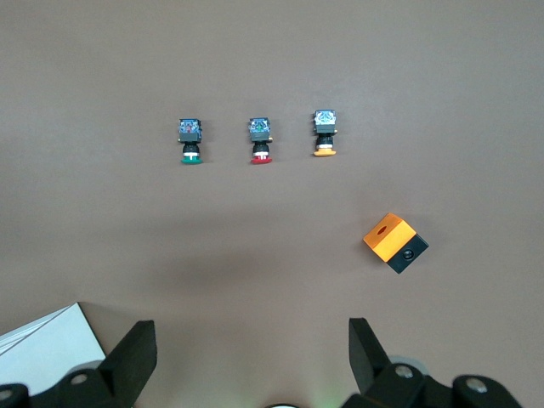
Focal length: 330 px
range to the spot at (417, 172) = 60.3 cm
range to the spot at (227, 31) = 57.7 cm
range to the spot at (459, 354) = 65.9 cm
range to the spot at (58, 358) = 57.1 cm
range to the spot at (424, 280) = 63.6 cm
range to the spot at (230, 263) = 64.6 cm
